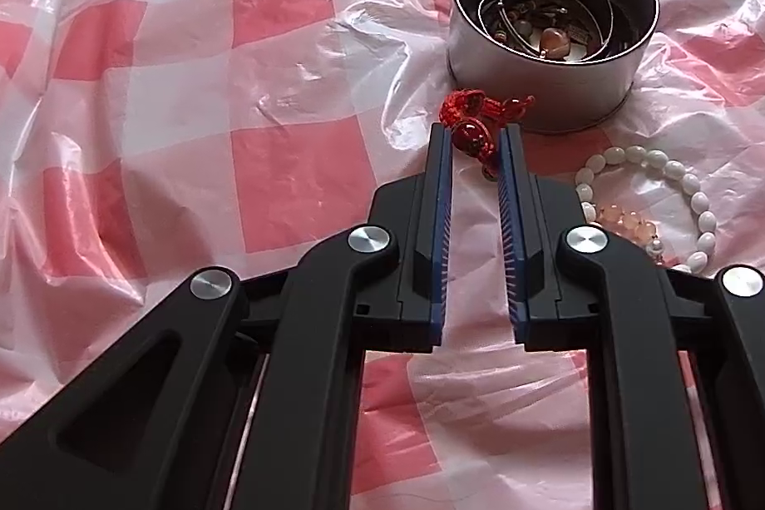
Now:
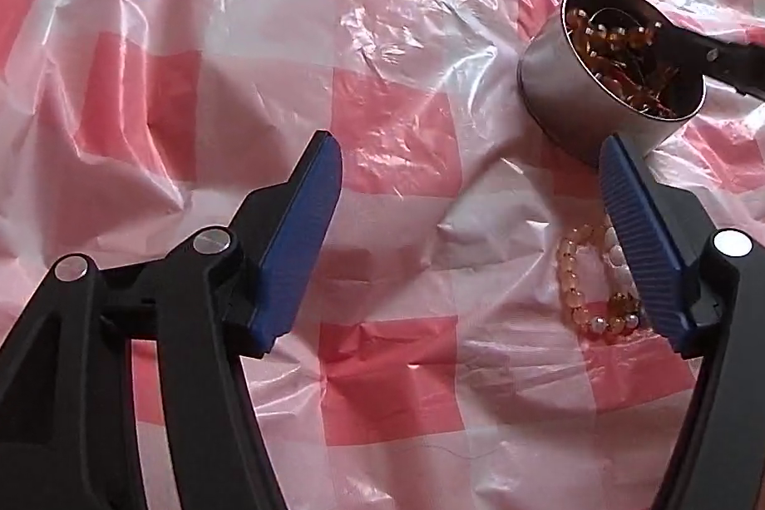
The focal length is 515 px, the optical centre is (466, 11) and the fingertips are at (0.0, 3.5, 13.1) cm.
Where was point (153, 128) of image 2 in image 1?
[103, 239]
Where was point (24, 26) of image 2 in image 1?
out of view
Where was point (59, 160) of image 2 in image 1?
[37, 289]
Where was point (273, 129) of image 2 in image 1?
[186, 209]
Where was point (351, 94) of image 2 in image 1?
[252, 151]
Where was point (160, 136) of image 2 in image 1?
[110, 244]
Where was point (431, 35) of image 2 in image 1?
[329, 61]
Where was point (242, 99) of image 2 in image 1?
[157, 190]
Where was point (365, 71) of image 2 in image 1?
[263, 123]
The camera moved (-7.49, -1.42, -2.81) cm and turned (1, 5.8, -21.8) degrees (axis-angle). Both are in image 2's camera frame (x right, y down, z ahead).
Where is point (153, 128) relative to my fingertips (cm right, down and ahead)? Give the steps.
Same point in image 1: (103, 239)
Lens distortion: too large to triangulate
Depth by eye ≈ 17.6 cm
Right of the camera ≈ -12.6 cm
Down from the camera ≈ 4.7 cm
Offset = (right, down, depth) − fingertips = (-12.6, 4.7, 17.6) − (0.0, 3.5, 13.1) = (-12.6, 1.2, 4.5) cm
If I closed now, would that point be between the fingertips? no
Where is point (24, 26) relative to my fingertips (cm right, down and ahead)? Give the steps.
Same point in image 1: out of view, so can't triangulate
Depth by eye ≈ 14.7 cm
Right of the camera ≈ -17.5 cm
Down from the camera ≈ 0.6 cm
Offset = (right, down, depth) − fingertips = (-17.5, 0.6, 14.7) − (0.0, 3.5, 13.1) = (-17.5, -2.9, 1.6) cm
If I closed now, would that point be between the fingertips? no
